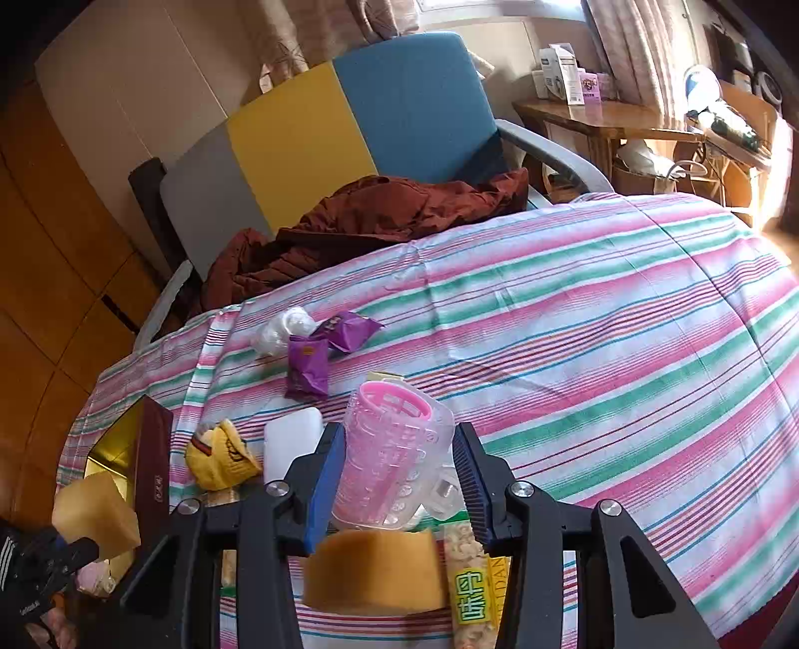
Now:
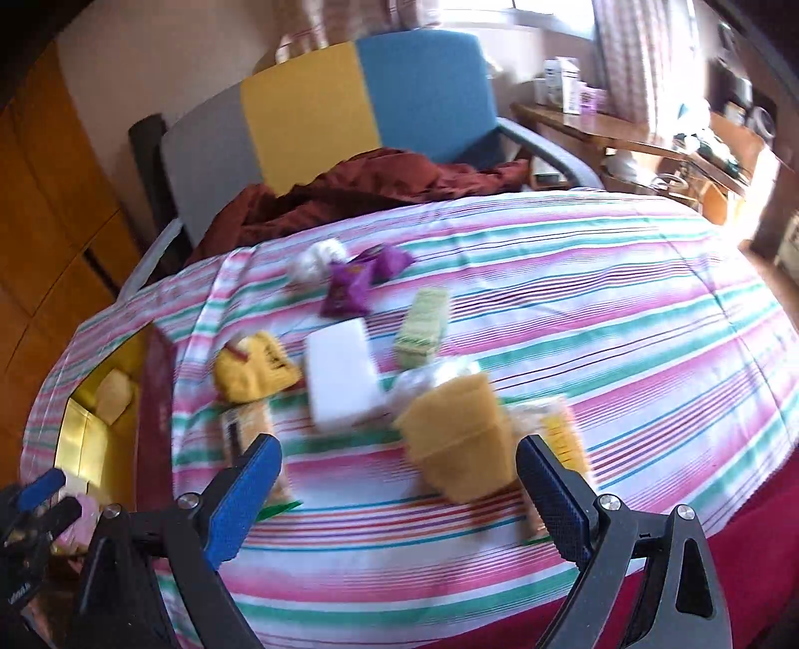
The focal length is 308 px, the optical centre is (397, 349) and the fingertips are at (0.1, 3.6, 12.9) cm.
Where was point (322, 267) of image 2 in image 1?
[286, 340]
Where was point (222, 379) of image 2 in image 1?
[192, 469]
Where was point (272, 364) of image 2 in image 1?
[234, 457]
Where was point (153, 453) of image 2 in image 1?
[151, 522]
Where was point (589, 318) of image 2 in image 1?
[581, 391]
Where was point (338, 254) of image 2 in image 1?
[302, 324]
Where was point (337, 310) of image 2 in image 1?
[298, 392]
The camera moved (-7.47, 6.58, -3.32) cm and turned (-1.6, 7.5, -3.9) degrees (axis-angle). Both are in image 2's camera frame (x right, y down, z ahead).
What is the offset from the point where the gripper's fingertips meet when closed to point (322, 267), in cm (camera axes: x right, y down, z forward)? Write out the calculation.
Same point in image 1: (286, 340)
Lens distortion: small
With the camera's turn undone = (286, 340) rotated by (1.6, -7.5, 3.9) degrees = (239, 321)
Shift in x = 239 − 322 = -83 px
Pixels from centre = 239 − 397 = -158 px
Depth = (focal length × move right − pixels from centre × move ahead) ÷ shift = (308 × (-7.47) − (-158) × (-3.32)) ÷ (-83) = (-2300.76 − 524.56) ÷ (-83) = -2825.32 ÷ (-83) = 34.0 cm
Right of the camera ≈ -8.7 cm
Down from the camera ≈ -9.5 cm
From the fingertips = (right, down, depth) − fingertips = (-8.7, -9.5, 34.0) − (0.1, 3.6, 12.9) = (-8.8, -13.1, 21.1) cm
Between the fingers? no
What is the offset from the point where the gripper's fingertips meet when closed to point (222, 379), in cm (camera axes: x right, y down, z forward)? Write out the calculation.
Same point in image 1: (192, 469)
Lens distortion: too large to triangulate
Depth ≈ 23.0 cm
Right of the camera ≈ -14.9 cm
Down from the camera ≈ 2.5 cm
From the fingertips = (right, down, depth) − fingertips = (-14.9, 2.5, 23.0) − (0.1, 3.6, 12.9) = (-15.0, -1.1, 10.1) cm
Between the fingers? no
